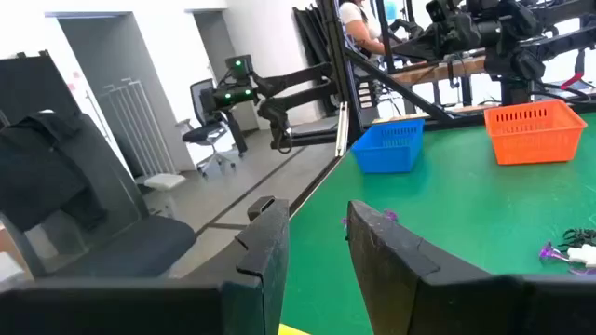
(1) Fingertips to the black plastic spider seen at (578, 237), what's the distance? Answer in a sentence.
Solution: The fingertips are 32.4 cm from the black plastic spider seen at (578, 237).
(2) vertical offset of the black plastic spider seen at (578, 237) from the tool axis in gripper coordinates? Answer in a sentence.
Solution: The gripper's vertical error to the black plastic spider seen at (578, 237), expressed in its own frame, is 11.2 cm down.
